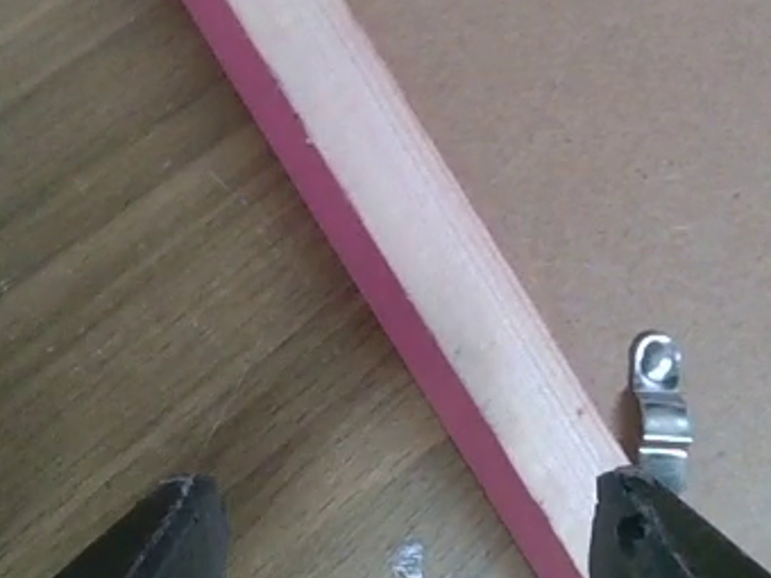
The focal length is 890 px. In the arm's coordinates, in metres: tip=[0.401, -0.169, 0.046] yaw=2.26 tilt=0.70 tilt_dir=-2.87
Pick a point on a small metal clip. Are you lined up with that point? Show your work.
Small metal clip: at (656, 363)
Spot straight below the gripper: (337, 491)
Offset right in the image ≈ 0.047 m
Offset up in the image ≈ 0.017 m
Image right, in the arm's axes = (cos(yaw), sin(yaw)) = (cos(2.26), sin(2.26)) = (-0.636, 0.772)
Image up, in the arm's axes = (-sin(yaw), cos(yaw)) = (-0.772, -0.636)
Move = offset right × image right + offset up × image up = 0.047 × (-0.636, 0.772) + 0.017 × (-0.772, -0.636) = (-0.043, 0.025) m
Target = tip + move = (0.401, -0.169) + (-0.043, 0.025) = (0.358, -0.144) m
Distance to move = √((-0.043)² + 0.025²) = 0.050 m
Lined up (within 0.02 m)? 0.050 ≥ 0.02, so no
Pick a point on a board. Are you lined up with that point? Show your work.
Board: at (710, 28)
Spot straight below the gripper: (337, 491)
Offset right in the image ≈ 0.065 m
Offset up in the image ≈ 0.074 m
Image right, in the arm's axes = (cos(yaw), sin(yaw)) = (cos(2.26), sin(2.26)) = (-0.636, 0.772)
Image up, in the arm's axes = (-sin(yaw), cos(yaw)) = (-0.772, -0.636)
Move = offset right × image right + offset up × image up = 0.065 × (-0.636, 0.772) + 0.074 × (-0.772, -0.636) = (-0.098, 0.003) m
Target = tip + move = (0.401, -0.169) + (-0.098, 0.003) = (0.303, -0.166) m
Distance to move = √((-0.098)² + 0.003²) = 0.098 m
Lined up (within 0.02 m)? 0.098 ≥ 0.02, so no
